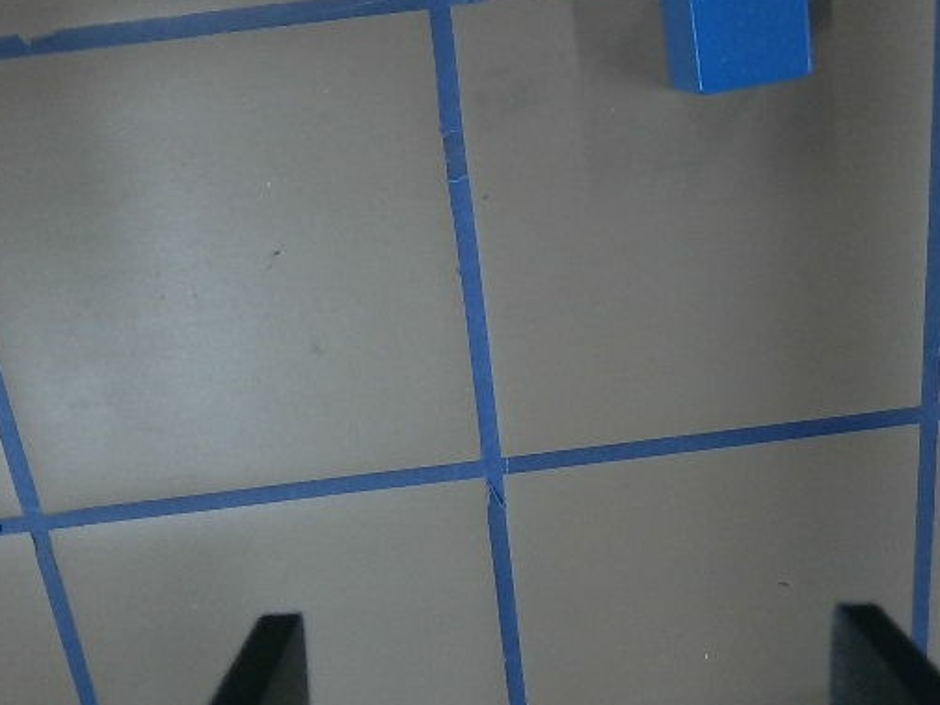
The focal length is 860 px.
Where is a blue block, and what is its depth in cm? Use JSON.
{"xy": [738, 19], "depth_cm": 35.7}
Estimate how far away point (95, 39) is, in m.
0.393
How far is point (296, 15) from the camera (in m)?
0.395
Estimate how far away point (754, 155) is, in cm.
42.4
